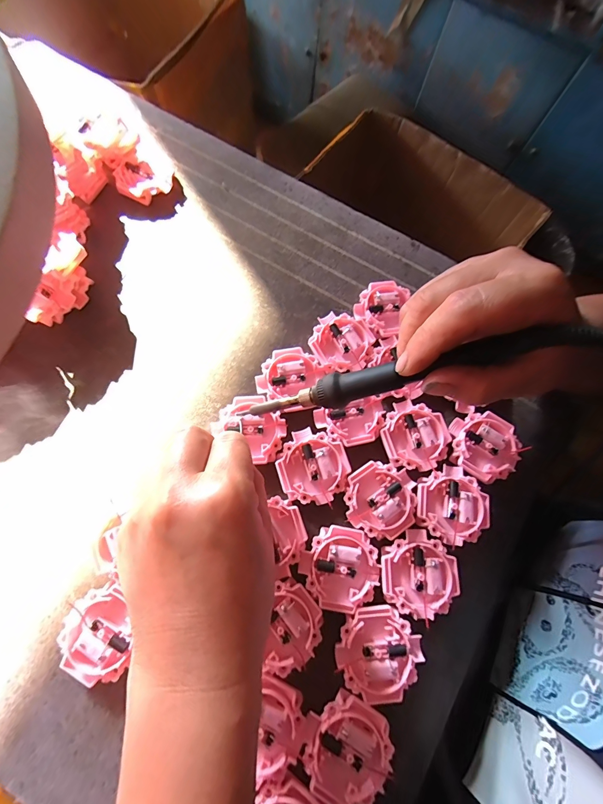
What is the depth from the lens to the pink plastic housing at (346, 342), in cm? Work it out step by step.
Opposite edges: (308, 340), (376, 340)
Physical span across the line of sight: about 5.8 cm
Apparent span = 376 - 308 = 68 px
Focal length: about 340 px
Depth = focal length * physical span / apparent span = 340 * 5.8 / 68 = 29.0 cm
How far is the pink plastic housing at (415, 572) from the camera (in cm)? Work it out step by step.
Opposite edges: (426, 531), (426, 625)
Physical span across the line of sight: about 6.5 cm
Apparent span = 625 - 531 = 94 px
Depth = focal length * physical span / apparent span = 340 * 6.5 / 94 = 23.5 cm
